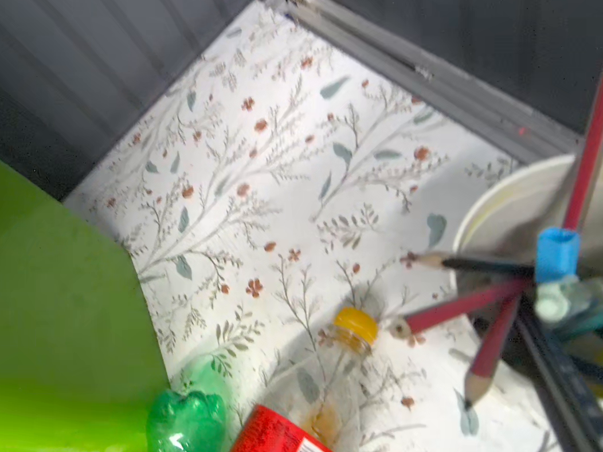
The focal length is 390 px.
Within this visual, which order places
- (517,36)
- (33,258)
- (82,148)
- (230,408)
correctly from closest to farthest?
(33,258)
(230,408)
(517,36)
(82,148)

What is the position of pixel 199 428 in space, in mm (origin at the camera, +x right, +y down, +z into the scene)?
(-74, 138, 261)

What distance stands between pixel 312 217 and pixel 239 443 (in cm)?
19.3

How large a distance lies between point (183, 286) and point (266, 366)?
0.403 feet

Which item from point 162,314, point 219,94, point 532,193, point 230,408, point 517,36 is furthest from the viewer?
point 219,94

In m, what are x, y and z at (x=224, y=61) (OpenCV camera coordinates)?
(-0.104, -0.197, 0.504)

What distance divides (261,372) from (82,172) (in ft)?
1.419

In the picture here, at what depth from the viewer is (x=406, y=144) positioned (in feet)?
1.183

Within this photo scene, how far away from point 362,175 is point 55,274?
0.268 meters

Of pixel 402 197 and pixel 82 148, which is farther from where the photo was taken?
pixel 82 148

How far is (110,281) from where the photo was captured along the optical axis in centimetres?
34.0

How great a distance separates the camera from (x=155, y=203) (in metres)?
0.442

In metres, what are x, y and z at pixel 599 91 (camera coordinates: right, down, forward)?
(0.103, -0.043, 0.169)

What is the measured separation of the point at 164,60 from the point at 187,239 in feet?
0.908

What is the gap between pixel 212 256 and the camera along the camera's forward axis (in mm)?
379

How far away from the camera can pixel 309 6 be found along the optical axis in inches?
21.80

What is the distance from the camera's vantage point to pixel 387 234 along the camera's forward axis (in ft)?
1.082

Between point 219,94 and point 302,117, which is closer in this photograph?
point 302,117

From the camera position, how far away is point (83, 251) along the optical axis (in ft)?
1.067

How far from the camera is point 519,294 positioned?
205 millimetres

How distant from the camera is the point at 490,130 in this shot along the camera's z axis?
0.351 m

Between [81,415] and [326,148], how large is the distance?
0.297 m

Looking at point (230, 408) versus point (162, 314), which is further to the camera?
point (162, 314)
